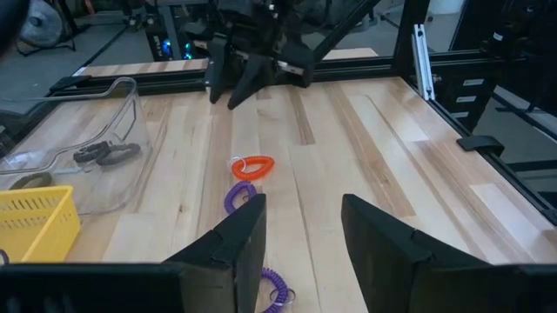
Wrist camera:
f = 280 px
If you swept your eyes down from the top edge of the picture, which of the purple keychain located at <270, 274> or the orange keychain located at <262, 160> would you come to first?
the orange keychain
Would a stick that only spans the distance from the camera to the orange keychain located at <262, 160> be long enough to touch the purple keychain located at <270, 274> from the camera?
yes
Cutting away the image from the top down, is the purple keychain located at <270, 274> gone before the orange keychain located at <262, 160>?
no
